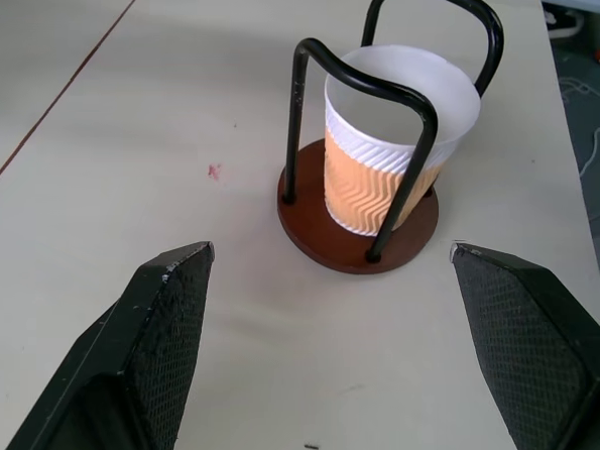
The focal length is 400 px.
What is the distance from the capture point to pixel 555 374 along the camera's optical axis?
6.5 centimetres

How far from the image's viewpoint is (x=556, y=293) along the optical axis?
72 millimetres

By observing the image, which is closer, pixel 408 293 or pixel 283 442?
pixel 283 442

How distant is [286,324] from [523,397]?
0.505ft

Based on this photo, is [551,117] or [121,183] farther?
[551,117]

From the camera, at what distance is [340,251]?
23.3 cm

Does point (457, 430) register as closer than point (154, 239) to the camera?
Yes

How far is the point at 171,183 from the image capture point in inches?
10.24

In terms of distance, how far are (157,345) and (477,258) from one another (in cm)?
7.1

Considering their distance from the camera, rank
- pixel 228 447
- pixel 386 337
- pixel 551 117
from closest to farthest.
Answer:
pixel 228 447 → pixel 386 337 → pixel 551 117

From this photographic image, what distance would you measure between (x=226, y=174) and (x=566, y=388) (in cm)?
23.2

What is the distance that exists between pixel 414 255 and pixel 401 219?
2.5cm

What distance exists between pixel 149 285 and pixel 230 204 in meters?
0.187

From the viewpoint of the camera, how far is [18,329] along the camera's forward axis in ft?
0.673

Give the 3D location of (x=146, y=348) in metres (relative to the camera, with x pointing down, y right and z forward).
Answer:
(0.020, -0.024, 0.062)

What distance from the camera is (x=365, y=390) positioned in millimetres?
201

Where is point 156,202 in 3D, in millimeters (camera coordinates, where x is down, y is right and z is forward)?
(-14, -91, 252)

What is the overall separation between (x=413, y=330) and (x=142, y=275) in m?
0.179

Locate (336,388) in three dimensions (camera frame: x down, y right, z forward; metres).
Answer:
(0.083, 0.018, 0.201)

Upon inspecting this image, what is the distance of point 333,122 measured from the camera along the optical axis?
0.179m

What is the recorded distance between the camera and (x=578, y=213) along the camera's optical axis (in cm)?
26.9

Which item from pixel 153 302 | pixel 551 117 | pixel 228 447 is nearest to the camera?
pixel 153 302

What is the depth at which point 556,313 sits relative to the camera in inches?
2.64
